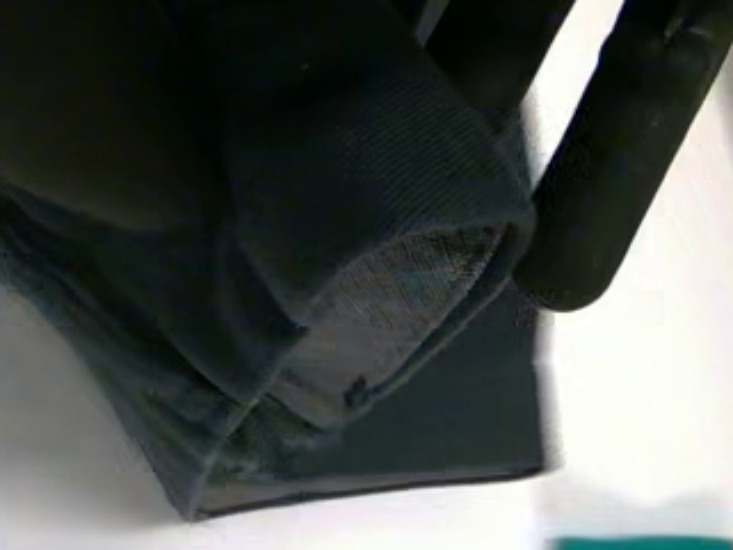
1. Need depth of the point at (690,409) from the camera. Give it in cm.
57.1 centimetres.
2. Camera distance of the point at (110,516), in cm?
27.2 centimetres.
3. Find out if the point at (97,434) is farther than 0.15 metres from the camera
Yes.
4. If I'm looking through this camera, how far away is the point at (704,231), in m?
0.645 metres.
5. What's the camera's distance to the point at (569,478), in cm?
45.6 centimetres.
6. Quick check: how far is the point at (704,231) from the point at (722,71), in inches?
6.5 inches.
